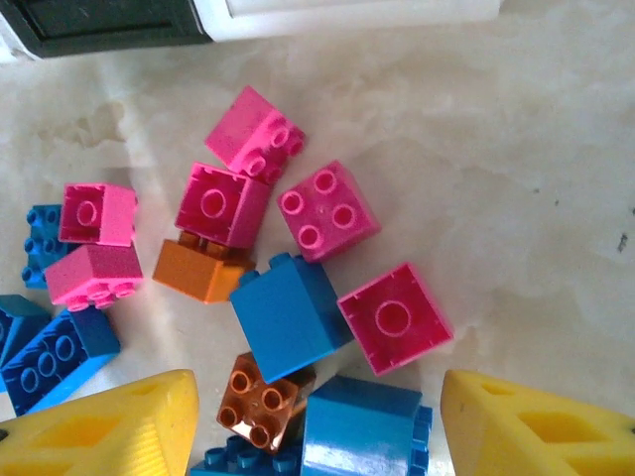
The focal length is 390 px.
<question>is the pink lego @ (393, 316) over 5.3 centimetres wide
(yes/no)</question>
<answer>no</answer>
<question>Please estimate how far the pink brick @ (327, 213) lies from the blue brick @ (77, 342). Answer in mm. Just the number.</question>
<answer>150</answer>
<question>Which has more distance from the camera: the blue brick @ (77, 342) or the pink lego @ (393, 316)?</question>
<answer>blue brick</answer>
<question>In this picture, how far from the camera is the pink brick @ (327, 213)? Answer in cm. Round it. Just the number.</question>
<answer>16</answer>
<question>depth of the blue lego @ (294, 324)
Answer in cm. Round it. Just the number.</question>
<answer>15</answer>
